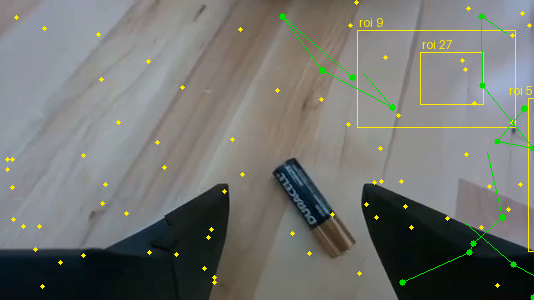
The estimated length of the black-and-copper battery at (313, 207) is 48 mm.
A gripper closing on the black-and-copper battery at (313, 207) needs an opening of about 13 mm.
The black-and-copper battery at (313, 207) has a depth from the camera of 122 mm.
